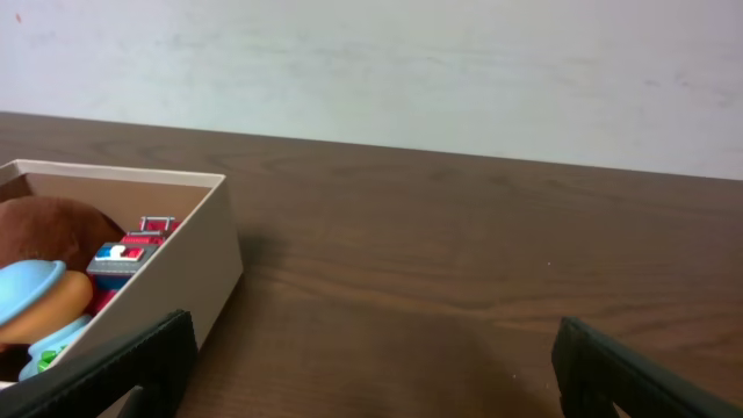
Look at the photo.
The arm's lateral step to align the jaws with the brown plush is 8.8 in left.
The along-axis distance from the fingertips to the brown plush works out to 6.3 in.
